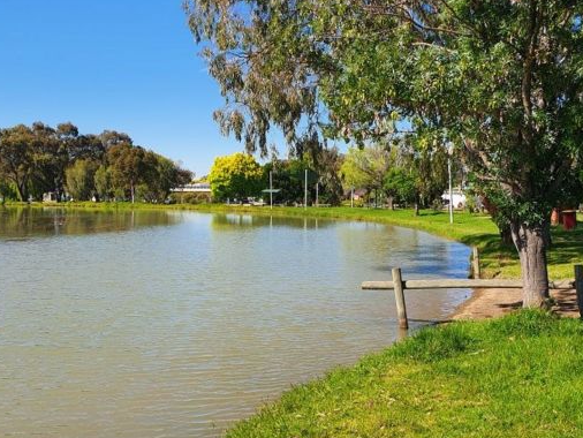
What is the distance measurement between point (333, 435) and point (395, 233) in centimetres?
3617

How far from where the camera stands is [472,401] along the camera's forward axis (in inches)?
231

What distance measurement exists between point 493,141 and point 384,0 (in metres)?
2.98

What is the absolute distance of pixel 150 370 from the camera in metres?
9.25

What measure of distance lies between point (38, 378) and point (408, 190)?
56284mm

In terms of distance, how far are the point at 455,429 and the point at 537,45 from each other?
18.5 feet

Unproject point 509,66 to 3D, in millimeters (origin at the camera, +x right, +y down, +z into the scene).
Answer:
(2802, -1958, 8070)

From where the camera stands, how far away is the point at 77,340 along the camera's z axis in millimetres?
11345

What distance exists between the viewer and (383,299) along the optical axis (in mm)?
15389

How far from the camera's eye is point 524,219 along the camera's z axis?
935 cm

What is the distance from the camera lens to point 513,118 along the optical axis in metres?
8.55

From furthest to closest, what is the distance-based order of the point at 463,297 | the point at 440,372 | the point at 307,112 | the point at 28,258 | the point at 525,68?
the point at 28,258, the point at 307,112, the point at 463,297, the point at 525,68, the point at 440,372

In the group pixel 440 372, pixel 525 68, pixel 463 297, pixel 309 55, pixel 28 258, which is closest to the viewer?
pixel 440 372

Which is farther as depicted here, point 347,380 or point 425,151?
point 425,151

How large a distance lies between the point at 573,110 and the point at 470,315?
5.15 meters

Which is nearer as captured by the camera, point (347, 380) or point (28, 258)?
point (347, 380)

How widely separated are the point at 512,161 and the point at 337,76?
9.31 feet

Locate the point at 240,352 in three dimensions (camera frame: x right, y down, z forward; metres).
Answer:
(-0.83, 2.17, 10.25)

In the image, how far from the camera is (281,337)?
37.0ft

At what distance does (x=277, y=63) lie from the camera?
10.7 metres

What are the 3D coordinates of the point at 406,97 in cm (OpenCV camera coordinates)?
(150, -159, 821)

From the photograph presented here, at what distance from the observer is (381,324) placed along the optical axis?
1223 cm

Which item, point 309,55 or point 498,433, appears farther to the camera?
point 309,55
